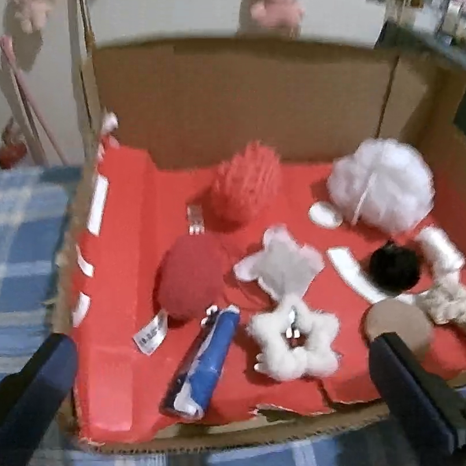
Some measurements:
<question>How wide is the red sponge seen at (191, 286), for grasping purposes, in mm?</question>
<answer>About 43 millimetres across.</answer>
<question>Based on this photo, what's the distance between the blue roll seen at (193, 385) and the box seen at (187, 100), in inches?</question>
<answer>Approximately 9.2 inches.</answer>
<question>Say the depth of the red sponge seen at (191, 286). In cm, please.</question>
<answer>It's about 22.4 centimetres away.</answer>
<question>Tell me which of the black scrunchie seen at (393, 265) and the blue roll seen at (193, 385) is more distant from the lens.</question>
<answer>The black scrunchie is further away.</answer>
